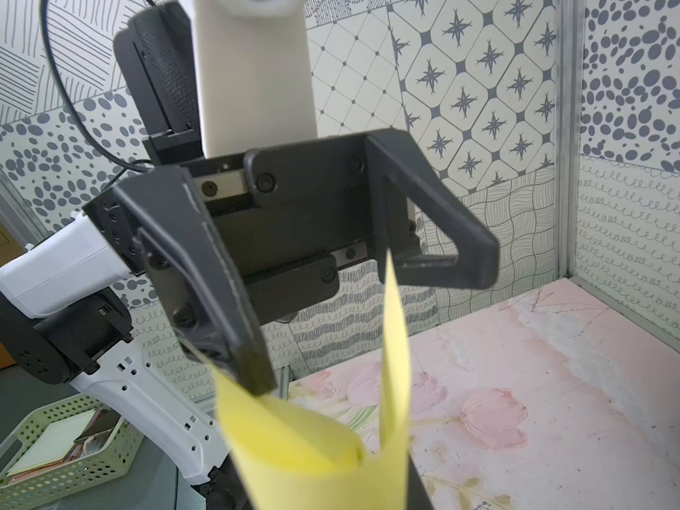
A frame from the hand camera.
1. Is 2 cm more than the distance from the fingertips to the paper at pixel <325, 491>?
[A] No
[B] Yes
A
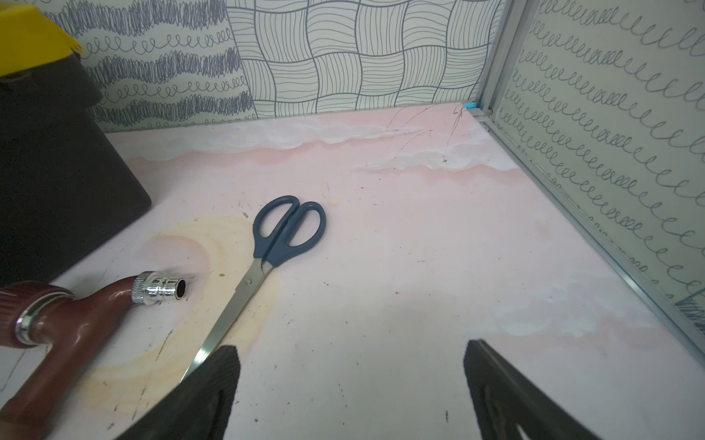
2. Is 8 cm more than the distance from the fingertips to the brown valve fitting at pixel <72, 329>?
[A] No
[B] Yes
A
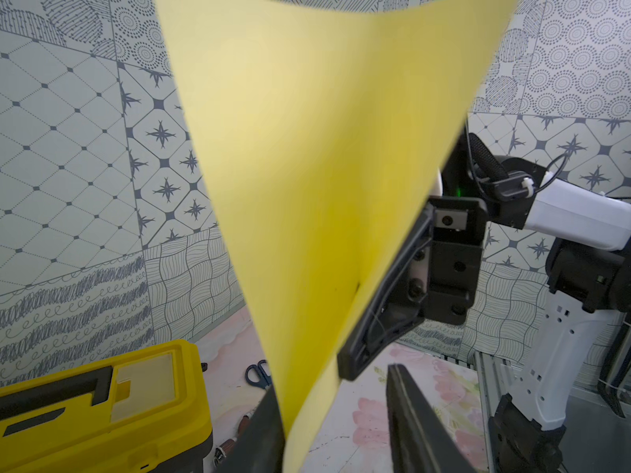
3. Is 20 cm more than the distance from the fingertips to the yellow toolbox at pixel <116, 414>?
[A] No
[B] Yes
A
